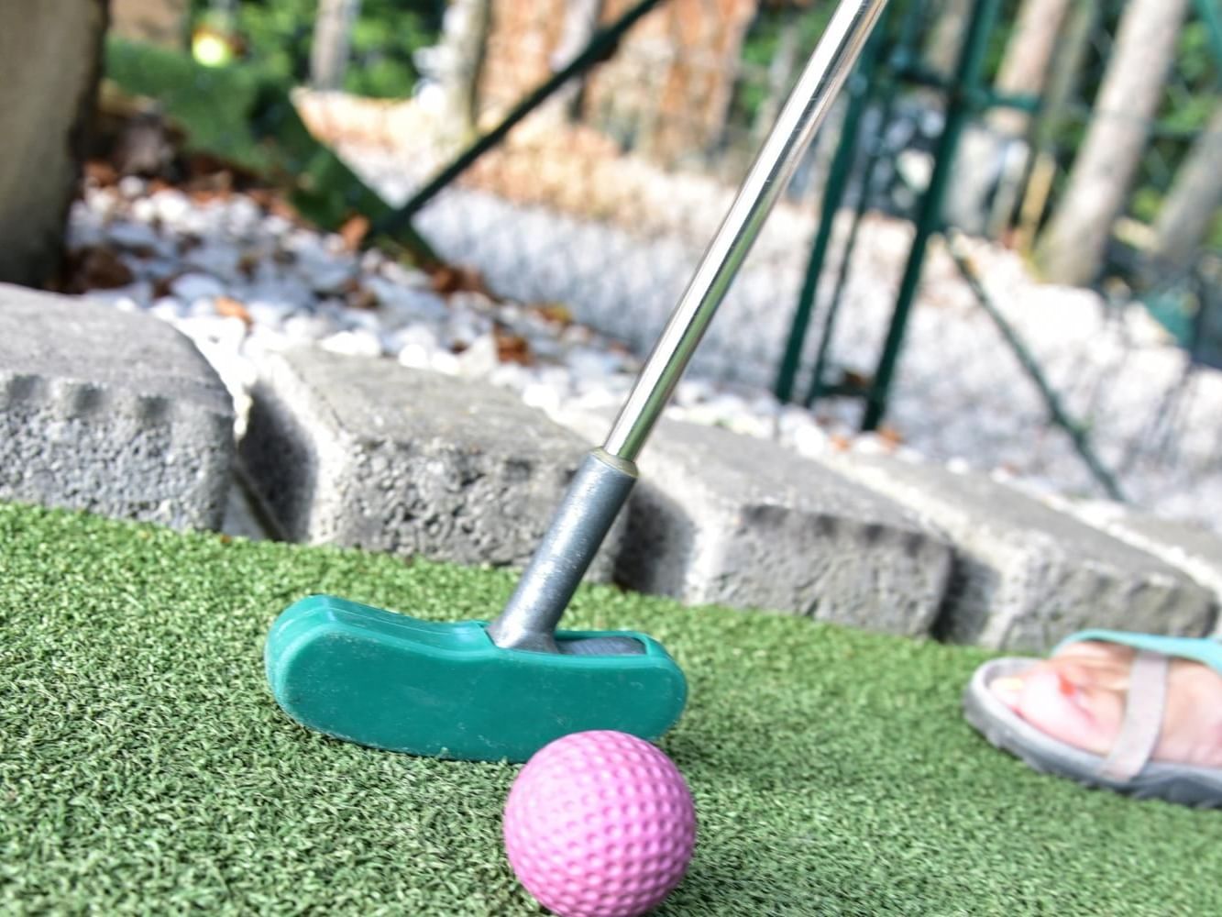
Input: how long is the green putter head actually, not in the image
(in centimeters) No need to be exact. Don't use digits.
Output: twelve centimetres
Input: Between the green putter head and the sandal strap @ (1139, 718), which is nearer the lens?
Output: the green putter head
